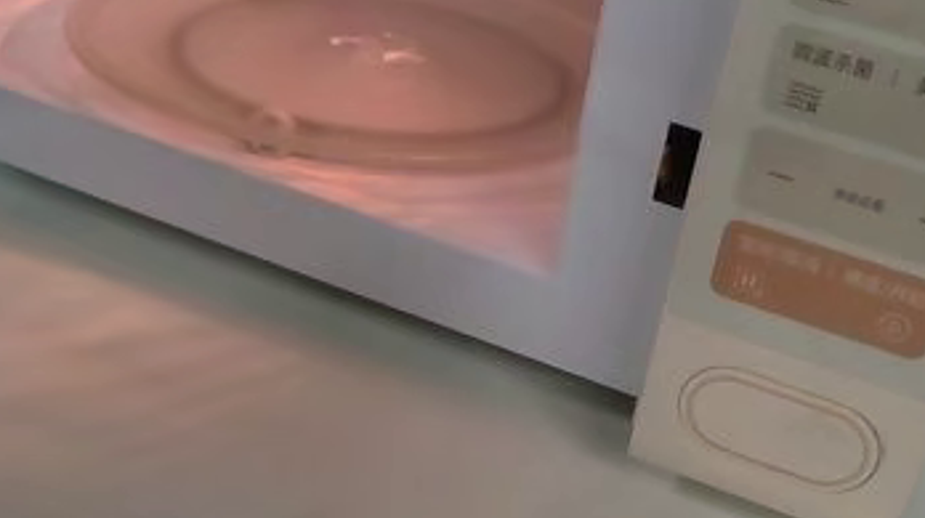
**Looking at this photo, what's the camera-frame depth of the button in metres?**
0.296 m

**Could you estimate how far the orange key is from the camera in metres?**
0.274 m

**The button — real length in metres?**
0.058 m

